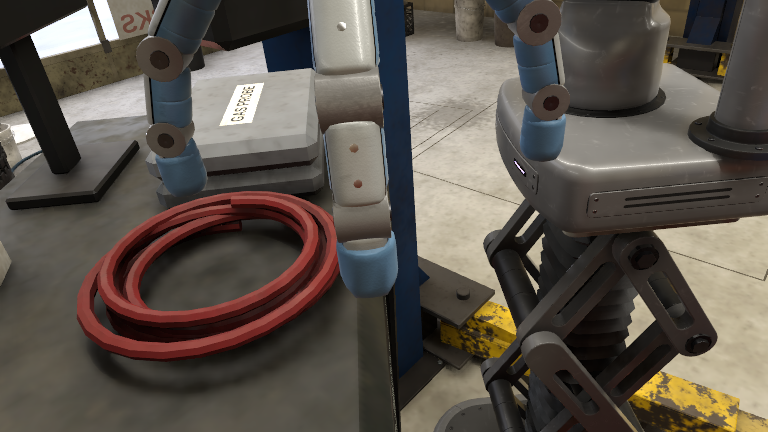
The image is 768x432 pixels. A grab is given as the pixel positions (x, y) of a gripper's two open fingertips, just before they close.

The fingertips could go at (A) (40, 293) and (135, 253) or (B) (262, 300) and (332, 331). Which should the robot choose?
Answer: B

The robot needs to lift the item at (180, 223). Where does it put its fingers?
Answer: [[71, 329], [160, 301]]

